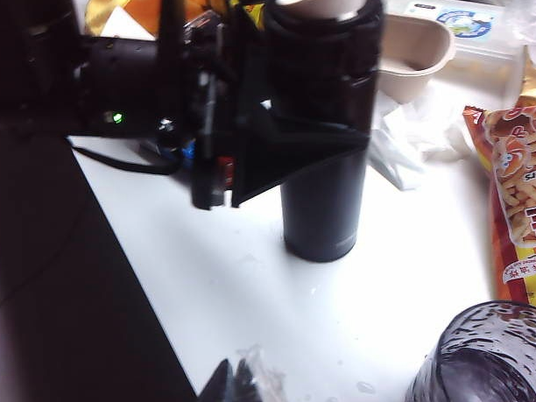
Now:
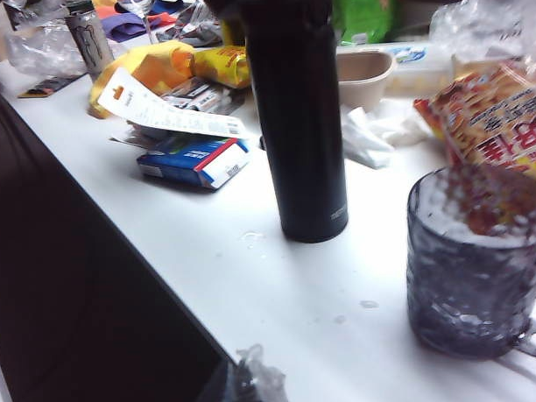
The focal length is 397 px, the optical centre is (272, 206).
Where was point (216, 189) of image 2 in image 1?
hidden
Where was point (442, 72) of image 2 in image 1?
[506, 61]
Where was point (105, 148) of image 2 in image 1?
hidden
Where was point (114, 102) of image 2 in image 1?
hidden
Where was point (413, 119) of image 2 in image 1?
[459, 126]
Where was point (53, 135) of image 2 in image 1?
hidden
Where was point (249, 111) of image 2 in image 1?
hidden
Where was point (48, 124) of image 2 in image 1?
hidden
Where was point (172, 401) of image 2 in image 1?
hidden
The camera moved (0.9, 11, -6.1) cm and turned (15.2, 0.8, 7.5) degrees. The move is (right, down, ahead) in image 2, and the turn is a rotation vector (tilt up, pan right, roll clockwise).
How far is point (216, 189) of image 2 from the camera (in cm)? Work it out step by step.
In image 1: hidden, so can't triangulate
Depth by eye ≈ 45.4 cm
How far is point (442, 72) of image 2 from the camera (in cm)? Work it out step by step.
In image 1: (506, 61)
Lens distortion: small
Corrected for the turn = (506, 61) rotated by (-15.2, -0.8, -7.5) degrees = (471, 146)
Parallax in y = 146 - 72 = 74 px
Pixels from centre = 146 - 206 = -60 px
Depth = (focal length · move down - pixels from centre · move ahead) / parallax = (397 · 11 - (-60) · (-6.1)) / 74 = (4367 - 366) / 74 = 4001 / 74 = 54.1 cm
